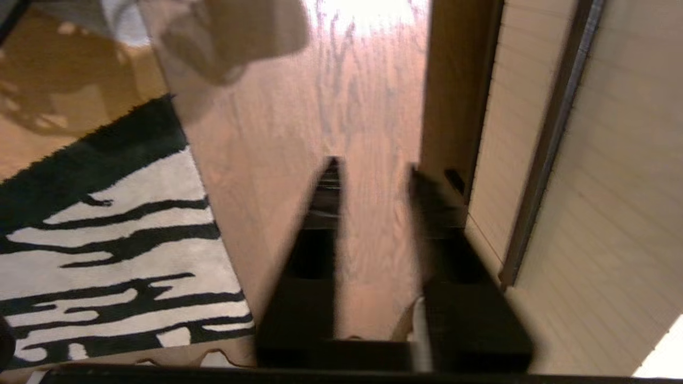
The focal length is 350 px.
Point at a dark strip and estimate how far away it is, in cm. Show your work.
Position in the image: (148, 208)
Endpoints: (39, 229), (208, 200)
Apparent span = √((208 - 39)² + (229 - 200)²) = 171 px
Real span ≈ 30.5 cm
Distance from the camera = focal length × real span / apparent span = 350 × 30.5 / 171 = 62.4 cm
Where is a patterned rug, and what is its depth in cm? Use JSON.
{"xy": [119, 284], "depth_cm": 70.2}
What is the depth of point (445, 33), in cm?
51.8
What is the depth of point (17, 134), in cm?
51.9
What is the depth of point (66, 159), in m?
0.55
